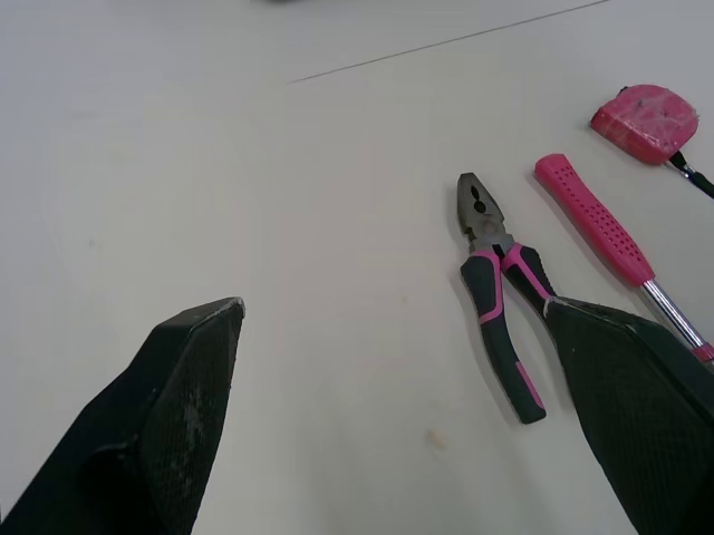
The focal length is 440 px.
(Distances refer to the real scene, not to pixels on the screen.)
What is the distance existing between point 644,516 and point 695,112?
34.7cm

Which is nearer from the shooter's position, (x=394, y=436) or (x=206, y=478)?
(x=206, y=478)

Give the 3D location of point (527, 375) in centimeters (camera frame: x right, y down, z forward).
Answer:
(8.6, 5.4, 22.7)

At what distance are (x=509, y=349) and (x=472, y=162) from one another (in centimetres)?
14.8

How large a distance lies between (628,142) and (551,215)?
0.085m

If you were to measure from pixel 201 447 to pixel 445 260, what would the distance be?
0.224 meters

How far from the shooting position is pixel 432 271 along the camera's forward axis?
0.277 metres

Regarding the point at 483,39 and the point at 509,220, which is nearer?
the point at 509,220

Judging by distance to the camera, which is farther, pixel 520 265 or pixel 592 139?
pixel 592 139

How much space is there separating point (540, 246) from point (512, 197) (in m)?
0.040

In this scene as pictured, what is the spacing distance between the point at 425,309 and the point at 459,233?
0.196ft

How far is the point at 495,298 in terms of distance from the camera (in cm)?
24.6

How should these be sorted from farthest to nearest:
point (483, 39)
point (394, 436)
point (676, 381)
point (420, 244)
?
point (483, 39)
point (420, 244)
point (394, 436)
point (676, 381)

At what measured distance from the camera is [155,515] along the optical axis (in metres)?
0.060

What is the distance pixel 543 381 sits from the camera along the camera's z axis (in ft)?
0.811

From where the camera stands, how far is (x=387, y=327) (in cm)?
26.0

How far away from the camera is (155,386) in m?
0.062

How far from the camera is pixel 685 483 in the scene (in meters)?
0.061

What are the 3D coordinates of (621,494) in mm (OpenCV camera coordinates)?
(45, 39, 76)

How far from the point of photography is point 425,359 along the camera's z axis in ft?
0.825

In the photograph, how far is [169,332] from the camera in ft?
0.242

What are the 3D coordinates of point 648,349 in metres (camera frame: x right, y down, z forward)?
(0.046, 0.013, 0.069)

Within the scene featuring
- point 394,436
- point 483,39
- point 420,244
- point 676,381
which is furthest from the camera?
point 483,39
